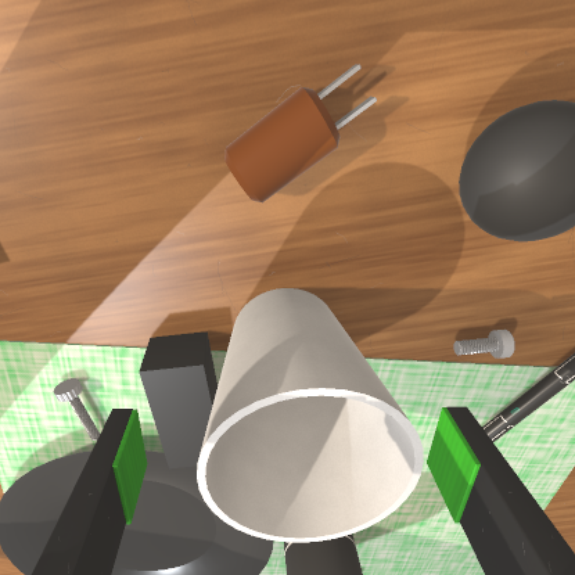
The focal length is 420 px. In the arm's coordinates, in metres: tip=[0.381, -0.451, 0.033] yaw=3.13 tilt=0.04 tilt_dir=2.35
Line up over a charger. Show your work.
Charger: pixel (287, 142)
Spot straight below the gripper: (278, 366)
Gap right in the image ≈ 0.005 m
Gap up in the image ≈ 0.067 m
Image right, in the arm's axes = (cos(yaw), sin(yaw)) = (cos(3.13), sin(3.13)) = (-1.000, 0.012)
Image up, in the arm's axes = (-sin(yaw), cos(yaw)) = (-0.012, -1.000)
Move = gap right · image right + gap up · image up = 0.005 · (-1.000, 0.012) + 0.067 · (-0.012, -1.000) = (-0.006, -0.067) m
Target = tip + move = (0.381, -0.451) + (-0.006, -0.067) = (0.375, -0.518) m
Length of the move = √((-0.006)² + (-0.067)²) = 0.067 m
Lined up to begin with (within 0.02 m)? 0.067 ≥ 0.02, so no
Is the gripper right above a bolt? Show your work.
Bolt: pixel (69, 394)
Spot straight below the gripper: (278, 366)
Gap right in the image ≈ -0.107 m
Gap up in the image ≈ -0.059 m
Image right, in the arm's axes = (cos(yaw), sin(yaw)) = (cos(3.13), sin(3.13)) = (-1.000, 0.012)
Image up, in the arm's axes = (-sin(yaw), cos(yaw)) = (-0.012, -1.000)
Move = gap right · image right + gap up · image up = -0.107 · (-1.000, 0.012) + (-0.059) · (-0.012, -1.000) = (0.108, 0.058) m
Target = tip + move = (0.381, -0.451) + (0.108, 0.058) = (0.489, -0.393) m
Length of the move = √(0.108² + 0.058²) = 0.123 m
Lined up (within 0.02 m)? 0.123 ≥ 0.02, so no
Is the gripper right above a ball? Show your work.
Ball: pixel (538, 171)
Spot straight below the gripper: (278, 366)
Gap right in the image ≈ 0.088 m
Gap up in the image ≈ 0.060 m
Image right, in the arm's axes = (cos(yaw), sin(yaw)) = (cos(3.13), sin(3.13)) = (-1.000, 0.012)
Image up, in the arm's axes = (-sin(yaw), cos(yaw)) = (-0.012, -1.000)
Move = gap right · image right + gap up · image up = 0.088 · (-1.000, 0.012) + 0.060 · (-0.012, -1.000) = (-0.089, -0.059) m
Target = tip + move = (0.381, -0.451) + (-0.089, -0.059) = (0.292, -0.510) m
Length of the move = √((-0.089)² + (-0.059)²) = 0.107 m
Lined up (within 0.02 m)? 0.107 ≥ 0.02, so no
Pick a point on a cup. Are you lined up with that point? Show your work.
Cup: pixel (305, 441)
Spot straight below the gripper: (278, 366)
Gap right in the image ≈ 0.017 m
Gap up in the image ≈ -0.062 m
Image right, in the arm's axes = (cos(yaw), sin(yaw)) = (cos(3.13), sin(3.13)) = (-1.000, 0.012)
Image up, in the arm's axes = (-sin(yaw), cos(yaw)) = (-0.012, -1.000)
Move = gap right · image right + gap up · image up = 0.017 · (-1.000, 0.012) + (-0.062) · (-0.012, -1.000) = (-0.016, 0.062) m
Target = tip + move = (0.381, -0.451) + (-0.016, 0.062) = (0.365, -0.389) m
Length of the move = √((-0.016)² + 0.062²) = 0.064 m
Lined up (within 0.02 m)? 0.064 ≥ 0.02, so no
